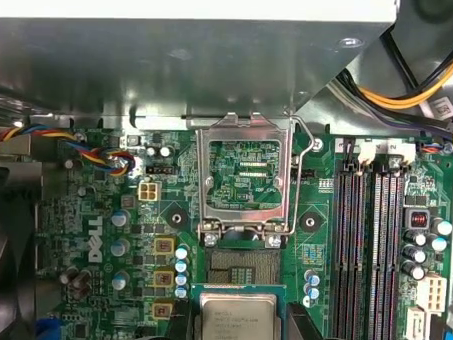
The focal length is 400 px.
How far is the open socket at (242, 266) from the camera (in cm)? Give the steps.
Actual size ≈ 4.1 cm
Opposite edges: (207, 266), (280, 266)
Apparent size = 280 − 207 = 73 px
Distance = focal length × actual size ÷ apparent size = 400 × 4.1 ÷ 73 = 22.5 cm
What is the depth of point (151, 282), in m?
0.226
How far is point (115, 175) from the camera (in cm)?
22.4
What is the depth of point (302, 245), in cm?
22.3
